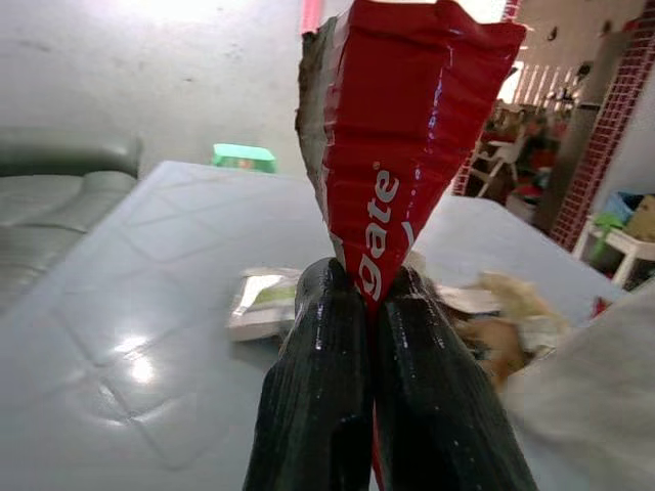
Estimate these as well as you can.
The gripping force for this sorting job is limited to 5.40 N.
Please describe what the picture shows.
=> Two dark gripper fingers hold a crumpled red wrapper with white lettering above a pale, glossy table bearing assorted packaging, with a sofa to the left and an opening to another area at the right.
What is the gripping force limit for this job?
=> 5.40 N
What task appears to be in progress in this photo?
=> A gripper appears to be picking up and holding a piece of packaging above a table that has other discarded items on it.
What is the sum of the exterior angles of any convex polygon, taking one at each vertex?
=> The exterior angles of any convex polygon sum to 360 degrees.
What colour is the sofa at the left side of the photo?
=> Greyish green
I need to know if pixel x=404, y=181 is closer than 100 millimetres to the camera. (Y/N)
=> Y
